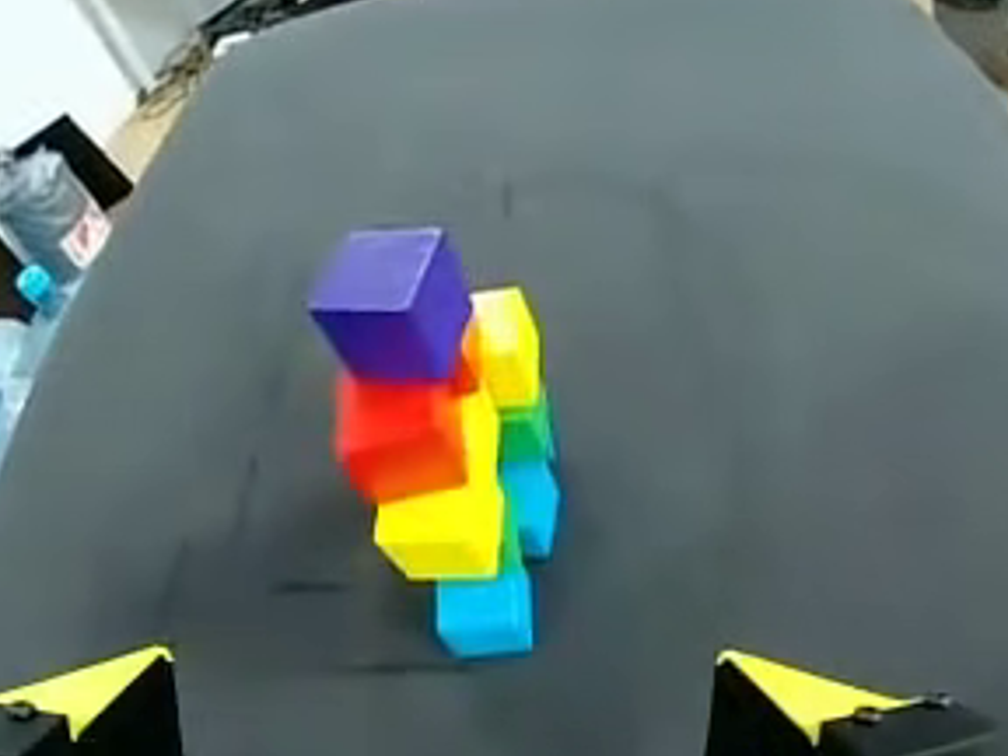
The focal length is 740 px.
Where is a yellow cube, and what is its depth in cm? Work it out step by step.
Position in the image: (502, 334)
Endpoints: (500, 288), (508, 407)
Apparent size = sqrt((508 - 500)**2 + (407 - 288)**2) = 119 px
Actual size ~ 4.1 cm
Depth = focal length * actual size / apparent size = 740 * 4.1 / 119 = 25.5 cm
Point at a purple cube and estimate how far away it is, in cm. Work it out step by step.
Position in the image: (393, 288)
Endpoints: (390, 229), (390, 379)
Apparent size = 379 - 229 = 150 px
Actual size ~ 4.1 cm
Depth = focal length * actual size / apparent size = 740 * 4.1 / 150 = 20.2 cm
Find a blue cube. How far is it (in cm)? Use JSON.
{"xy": [533, 491], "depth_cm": 28.0}
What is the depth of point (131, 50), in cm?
260.7
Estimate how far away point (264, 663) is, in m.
0.30
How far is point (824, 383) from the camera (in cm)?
29.2
